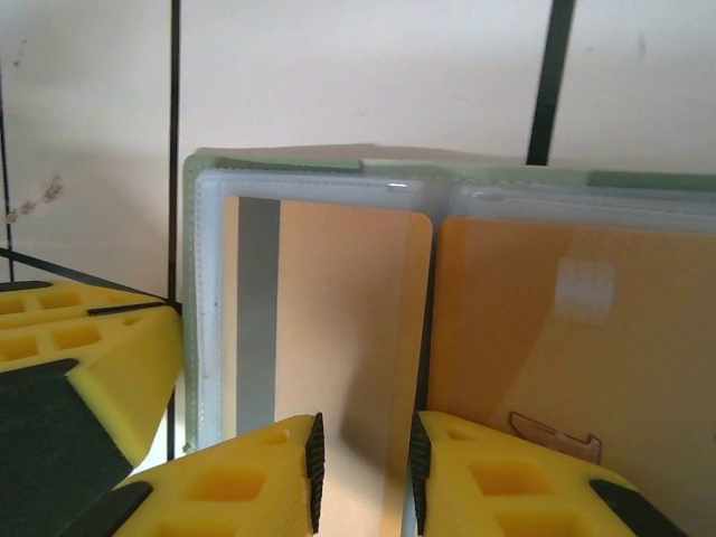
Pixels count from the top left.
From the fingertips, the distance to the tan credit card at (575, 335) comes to 4.6 centimeters.
